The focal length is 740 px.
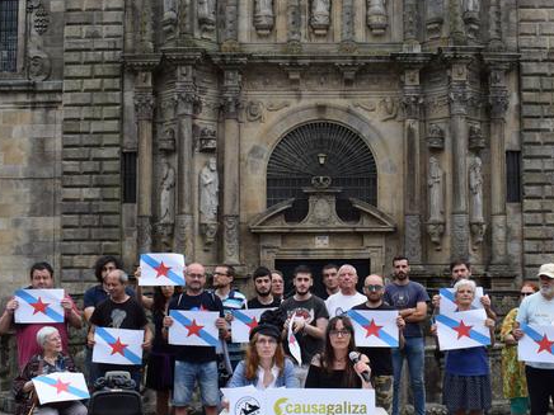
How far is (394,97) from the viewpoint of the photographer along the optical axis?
785 inches

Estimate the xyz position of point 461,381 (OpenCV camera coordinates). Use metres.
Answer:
(2.06, 1.93, 8.06)

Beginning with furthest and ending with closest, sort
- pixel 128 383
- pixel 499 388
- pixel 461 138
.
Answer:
pixel 461 138 → pixel 499 388 → pixel 128 383

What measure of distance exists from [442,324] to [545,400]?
1.40 m

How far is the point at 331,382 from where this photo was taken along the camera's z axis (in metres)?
6.80

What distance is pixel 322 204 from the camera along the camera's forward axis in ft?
64.4

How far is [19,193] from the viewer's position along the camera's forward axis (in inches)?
818

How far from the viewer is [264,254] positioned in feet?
64.1

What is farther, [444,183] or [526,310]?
[444,183]

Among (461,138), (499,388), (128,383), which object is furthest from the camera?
(461,138)

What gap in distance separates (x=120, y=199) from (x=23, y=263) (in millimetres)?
3316

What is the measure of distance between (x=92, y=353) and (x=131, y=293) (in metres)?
0.83

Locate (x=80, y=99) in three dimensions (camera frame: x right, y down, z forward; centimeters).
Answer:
(-534, -294, 2040)

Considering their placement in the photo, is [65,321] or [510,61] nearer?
[65,321]

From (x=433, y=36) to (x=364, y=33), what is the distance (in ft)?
6.21

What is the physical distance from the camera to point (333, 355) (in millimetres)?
6885

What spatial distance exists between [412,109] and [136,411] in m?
14.3

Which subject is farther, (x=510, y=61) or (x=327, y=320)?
(x=510, y=61)

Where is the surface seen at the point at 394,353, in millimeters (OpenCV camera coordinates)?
(1487, 1848, 9211)

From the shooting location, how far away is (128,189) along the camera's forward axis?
2005 centimetres

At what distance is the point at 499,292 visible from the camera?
17921 mm

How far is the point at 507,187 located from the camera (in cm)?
1974

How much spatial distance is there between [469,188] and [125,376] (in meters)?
13.6
